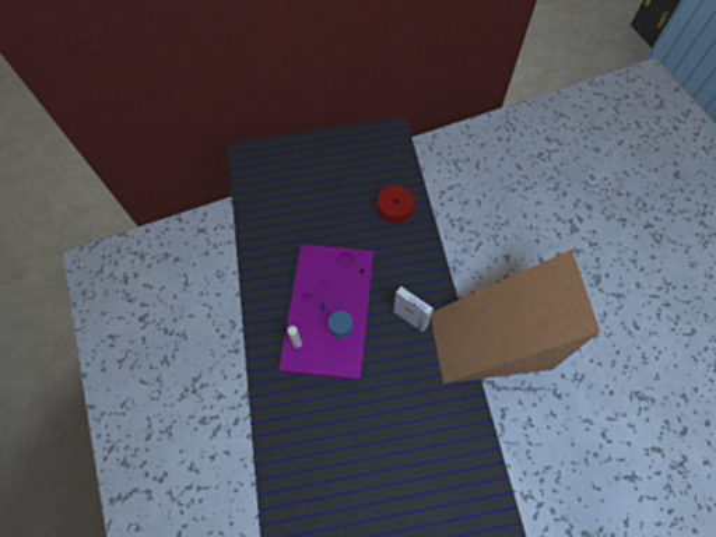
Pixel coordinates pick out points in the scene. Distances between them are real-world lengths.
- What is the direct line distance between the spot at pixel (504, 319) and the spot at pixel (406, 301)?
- 10 cm.
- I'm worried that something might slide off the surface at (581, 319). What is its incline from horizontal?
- 47 degrees.
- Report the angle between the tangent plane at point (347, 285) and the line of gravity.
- 90 degrees.
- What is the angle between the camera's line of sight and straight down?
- 26 degrees.
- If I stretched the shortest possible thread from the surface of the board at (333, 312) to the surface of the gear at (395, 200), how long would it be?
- 5 cm.
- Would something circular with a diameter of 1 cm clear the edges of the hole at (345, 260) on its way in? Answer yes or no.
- Yes.
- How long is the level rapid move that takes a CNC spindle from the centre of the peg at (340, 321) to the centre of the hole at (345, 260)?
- 9 cm.
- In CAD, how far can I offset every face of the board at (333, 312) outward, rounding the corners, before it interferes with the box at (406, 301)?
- 3 cm.
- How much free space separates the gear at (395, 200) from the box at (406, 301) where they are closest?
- 11 cm.
